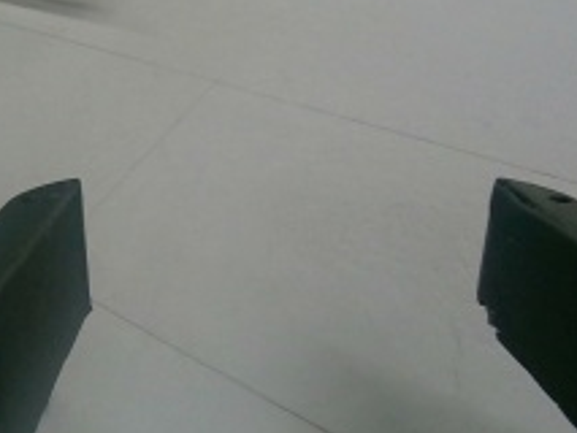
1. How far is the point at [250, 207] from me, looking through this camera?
173 mm
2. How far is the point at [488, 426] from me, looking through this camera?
130 mm
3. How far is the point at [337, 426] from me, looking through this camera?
131 mm
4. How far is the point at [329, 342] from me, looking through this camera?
144 mm
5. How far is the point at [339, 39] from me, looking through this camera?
222 mm
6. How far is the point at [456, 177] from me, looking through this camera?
174 mm
